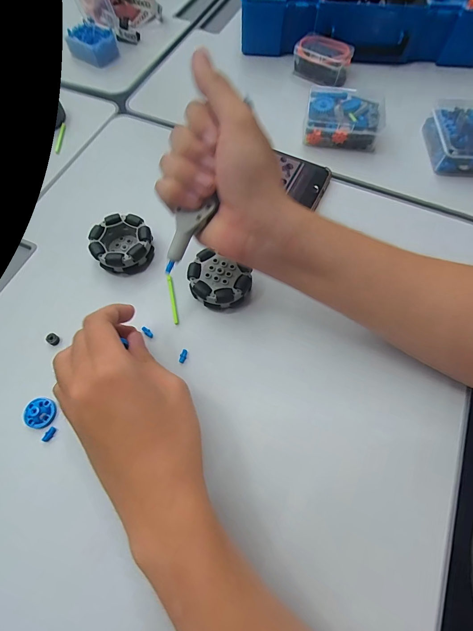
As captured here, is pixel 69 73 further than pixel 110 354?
Yes

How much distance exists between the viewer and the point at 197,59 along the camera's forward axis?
0.225 m

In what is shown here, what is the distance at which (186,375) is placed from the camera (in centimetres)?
28.9

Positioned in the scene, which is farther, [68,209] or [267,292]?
[68,209]

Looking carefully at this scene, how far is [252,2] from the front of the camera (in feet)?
1.432

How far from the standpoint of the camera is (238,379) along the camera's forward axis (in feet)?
0.958

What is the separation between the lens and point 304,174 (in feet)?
1.234

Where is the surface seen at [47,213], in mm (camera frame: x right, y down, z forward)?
(-319, -172, 538)

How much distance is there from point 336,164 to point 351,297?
0.268 meters

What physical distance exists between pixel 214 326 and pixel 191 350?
32mm

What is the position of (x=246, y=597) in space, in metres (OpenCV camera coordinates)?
(0.006, 0.155, 0.175)

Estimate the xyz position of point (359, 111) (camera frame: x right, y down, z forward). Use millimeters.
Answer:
(150, -249, 390)

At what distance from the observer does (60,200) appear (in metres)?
0.537

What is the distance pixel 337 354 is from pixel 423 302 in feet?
0.290

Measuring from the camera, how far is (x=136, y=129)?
1.437ft

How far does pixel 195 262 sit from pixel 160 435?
16.7cm

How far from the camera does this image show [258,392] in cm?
28.9

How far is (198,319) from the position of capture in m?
0.310

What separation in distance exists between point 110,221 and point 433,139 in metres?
0.399

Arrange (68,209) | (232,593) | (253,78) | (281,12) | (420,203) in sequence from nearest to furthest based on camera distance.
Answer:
(232,593), (420,203), (281,12), (253,78), (68,209)

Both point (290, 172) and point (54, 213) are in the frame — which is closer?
point (290, 172)

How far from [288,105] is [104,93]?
0.881ft

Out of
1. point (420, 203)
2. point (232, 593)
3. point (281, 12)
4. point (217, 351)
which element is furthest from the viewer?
point (281, 12)
